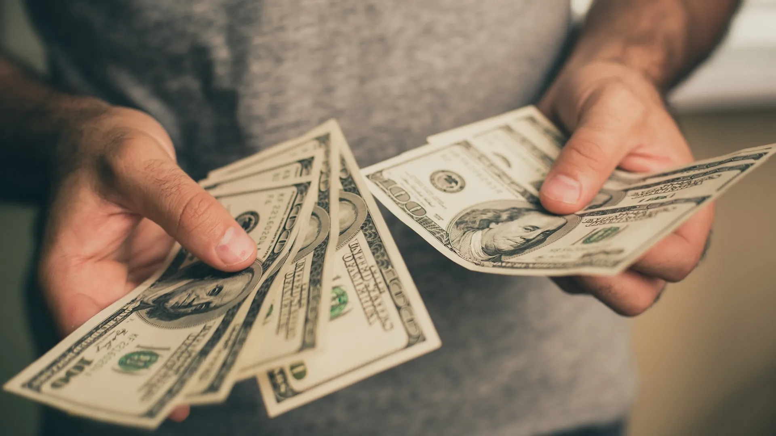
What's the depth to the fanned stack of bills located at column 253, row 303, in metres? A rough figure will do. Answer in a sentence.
The distance between the lens and the fanned stack of bills located at column 253, row 303 is 0.17 m.
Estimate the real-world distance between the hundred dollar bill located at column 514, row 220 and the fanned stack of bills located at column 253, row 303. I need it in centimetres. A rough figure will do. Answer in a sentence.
The estimated distance from the fanned stack of bills located at column 253, row 303 to the hundred dollar bill located at column 514, row 220 is 11 cm.
